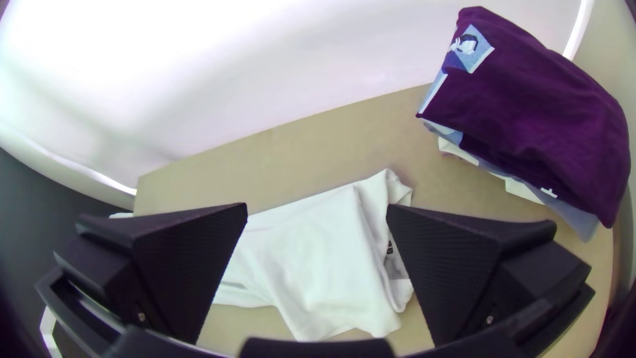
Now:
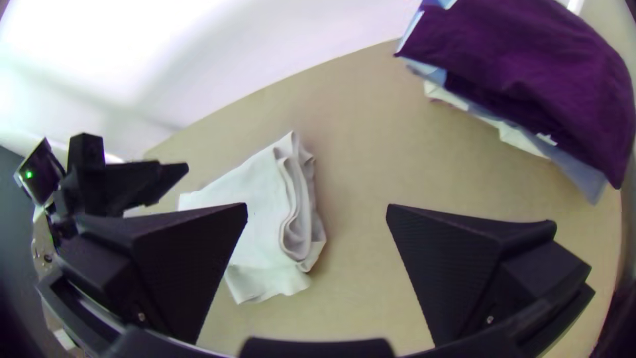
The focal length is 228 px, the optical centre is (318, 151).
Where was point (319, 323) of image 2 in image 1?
out of view
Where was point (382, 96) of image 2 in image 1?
[394, 148]
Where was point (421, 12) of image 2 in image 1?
[444, 75]
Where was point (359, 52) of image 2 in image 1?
[371, 99]
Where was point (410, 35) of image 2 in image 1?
[432, 99]
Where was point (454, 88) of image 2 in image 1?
[468, 147]
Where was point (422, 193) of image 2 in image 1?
hidden
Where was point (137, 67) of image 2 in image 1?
[138, 95]
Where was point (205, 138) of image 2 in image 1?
[208, 176]
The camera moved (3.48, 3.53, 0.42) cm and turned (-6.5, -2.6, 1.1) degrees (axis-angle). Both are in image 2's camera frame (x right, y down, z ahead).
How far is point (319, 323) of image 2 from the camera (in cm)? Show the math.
In image 1: out of view, so can't triangulate
Depth by eye ≈ 26.0 cm
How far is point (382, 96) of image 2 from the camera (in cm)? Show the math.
In image 1: (394, 148)
Lens distortion: small
Without the rotation = (394, 148) rotated by (6.5, 2.6, -1.1) degrees = (406, 120)
Disparity in x = 406 - 382 = 24 px
Pixels from centre = 406 - 318 = 88 px
Depth = (focal length · move right - pixels from centre · move ahead) / disparity = (228 · 3.48 - 88 · 0.42) / 24 = (793.44 - 36.96) / 24 = 756.48 / 24 = 31.5 cm
